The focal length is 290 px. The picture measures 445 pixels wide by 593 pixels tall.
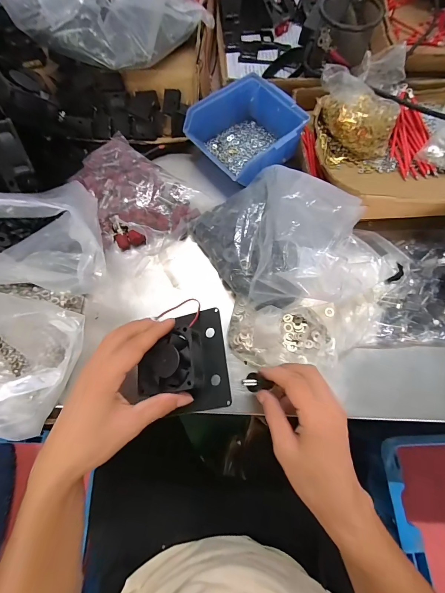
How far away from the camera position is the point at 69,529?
260mm

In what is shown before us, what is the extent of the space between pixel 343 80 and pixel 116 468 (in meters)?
0.750

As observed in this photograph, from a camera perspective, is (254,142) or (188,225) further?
(254,142)

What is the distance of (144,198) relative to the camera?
0.381 m

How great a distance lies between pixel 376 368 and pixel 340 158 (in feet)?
0.991

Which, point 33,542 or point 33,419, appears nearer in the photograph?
point 33,542

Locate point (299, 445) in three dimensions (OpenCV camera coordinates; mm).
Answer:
(69, 132, 258)

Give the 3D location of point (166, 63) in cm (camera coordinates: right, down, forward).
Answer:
(-8.2, -34.2, 42.7)

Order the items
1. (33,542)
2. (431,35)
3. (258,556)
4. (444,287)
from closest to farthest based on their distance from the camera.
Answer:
1. (33,542)
2. (444,287)
3. (258,556)
4. (431,35)

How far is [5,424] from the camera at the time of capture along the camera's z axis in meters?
0.272

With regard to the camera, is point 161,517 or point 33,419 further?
point 161,517

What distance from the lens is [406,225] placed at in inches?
15.45

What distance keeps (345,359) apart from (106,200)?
37.2cm

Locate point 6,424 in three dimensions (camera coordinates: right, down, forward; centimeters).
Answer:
(-20.2, 12.0, 27.2)

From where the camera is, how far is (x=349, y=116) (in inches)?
15.49

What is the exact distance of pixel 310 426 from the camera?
25.8 cm

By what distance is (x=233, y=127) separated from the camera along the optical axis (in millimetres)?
462

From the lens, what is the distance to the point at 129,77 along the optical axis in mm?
431

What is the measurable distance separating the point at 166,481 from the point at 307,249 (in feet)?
1.918

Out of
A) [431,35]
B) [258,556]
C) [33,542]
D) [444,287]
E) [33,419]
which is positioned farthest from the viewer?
[431,35]

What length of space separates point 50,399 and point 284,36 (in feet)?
2.285

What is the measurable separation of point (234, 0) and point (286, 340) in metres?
0.638

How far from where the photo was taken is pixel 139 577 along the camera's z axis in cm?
40.5
